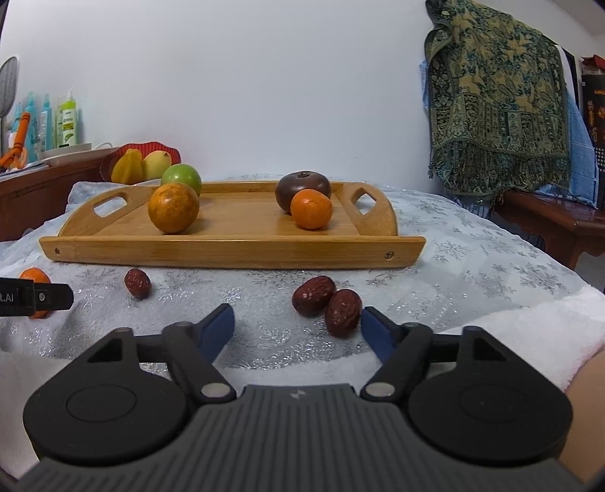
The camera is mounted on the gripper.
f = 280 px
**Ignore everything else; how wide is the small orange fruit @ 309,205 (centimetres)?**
around 4.2 cm

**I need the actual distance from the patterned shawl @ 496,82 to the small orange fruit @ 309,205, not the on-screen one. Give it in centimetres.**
around 79.1 cm

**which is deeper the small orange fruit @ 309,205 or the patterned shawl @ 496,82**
the patterned shawl

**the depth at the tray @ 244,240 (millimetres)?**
around 212 mm

